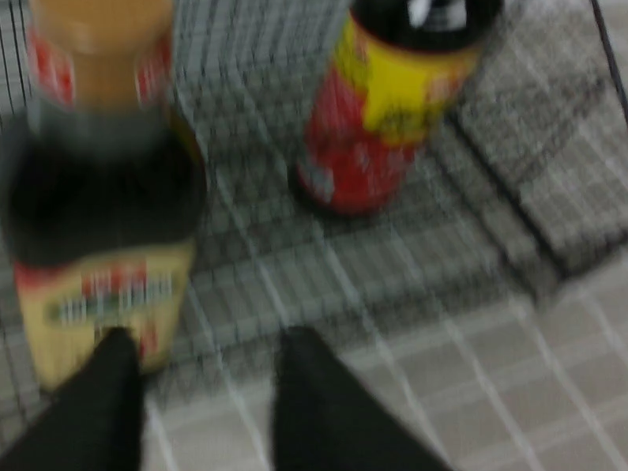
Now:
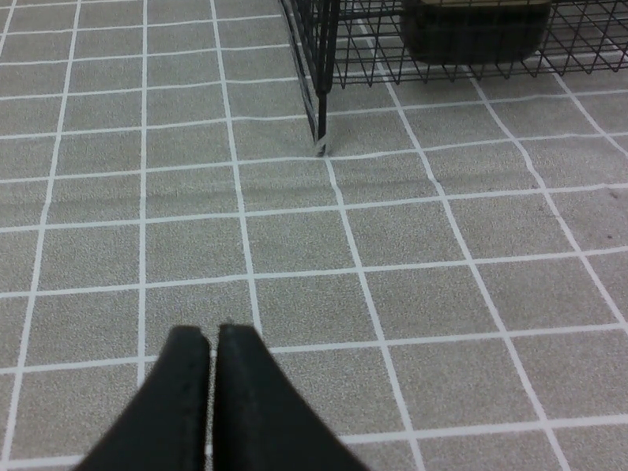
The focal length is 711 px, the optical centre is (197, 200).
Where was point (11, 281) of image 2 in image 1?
out of view
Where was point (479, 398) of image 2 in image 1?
out of view
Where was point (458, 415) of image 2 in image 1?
out of view
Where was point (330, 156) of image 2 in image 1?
out of view
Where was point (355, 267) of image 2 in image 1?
out of view
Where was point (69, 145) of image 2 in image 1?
out of view
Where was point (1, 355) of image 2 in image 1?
out of view
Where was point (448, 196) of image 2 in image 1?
out of view
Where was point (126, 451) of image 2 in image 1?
on the gripper
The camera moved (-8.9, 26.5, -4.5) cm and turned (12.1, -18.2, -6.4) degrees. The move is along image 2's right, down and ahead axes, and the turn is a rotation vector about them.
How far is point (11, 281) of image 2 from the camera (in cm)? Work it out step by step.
Match in image 1: out of view, so can't triangulate
Depth ≈ 32.2 cm
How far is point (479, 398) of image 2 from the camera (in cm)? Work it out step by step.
Match in image 1: out of view, so can't triangulate
Depth ≈ 26.6 cm
